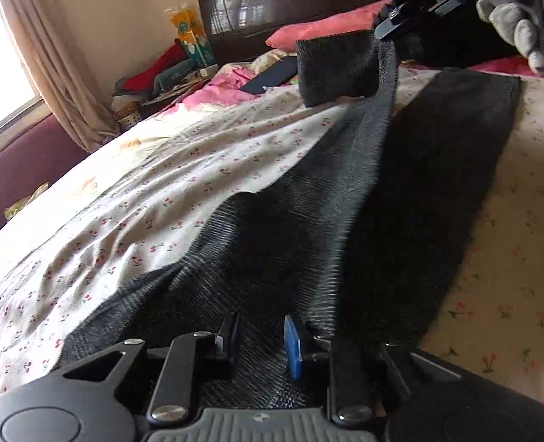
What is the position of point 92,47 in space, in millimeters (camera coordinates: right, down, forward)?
(-1253, -1271, 1738)

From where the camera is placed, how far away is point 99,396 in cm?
5.7

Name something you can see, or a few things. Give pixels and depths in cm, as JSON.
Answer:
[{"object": "bed", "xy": [173, 188], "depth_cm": 40.6}]

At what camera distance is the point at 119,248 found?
0.348 m

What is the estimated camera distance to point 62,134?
165.7 cm

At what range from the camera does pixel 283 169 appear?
0.369m

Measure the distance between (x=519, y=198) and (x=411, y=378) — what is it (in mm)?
241

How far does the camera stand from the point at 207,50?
154.4 cm

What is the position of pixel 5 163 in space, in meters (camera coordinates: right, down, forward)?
(-1.658, -0.405, 1.432)

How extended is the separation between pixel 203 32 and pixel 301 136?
1.532 metres

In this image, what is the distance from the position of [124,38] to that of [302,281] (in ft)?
7.732

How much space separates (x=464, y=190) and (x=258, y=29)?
4.229 ft

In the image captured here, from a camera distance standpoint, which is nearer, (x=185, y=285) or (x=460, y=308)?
(x=460, y=308)

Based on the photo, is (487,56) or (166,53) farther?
(166,53)

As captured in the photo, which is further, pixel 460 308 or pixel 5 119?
pixel 5 119

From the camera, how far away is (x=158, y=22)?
66.87 inches

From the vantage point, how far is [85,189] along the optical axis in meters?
0.619

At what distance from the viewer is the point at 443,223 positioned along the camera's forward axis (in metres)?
0.215
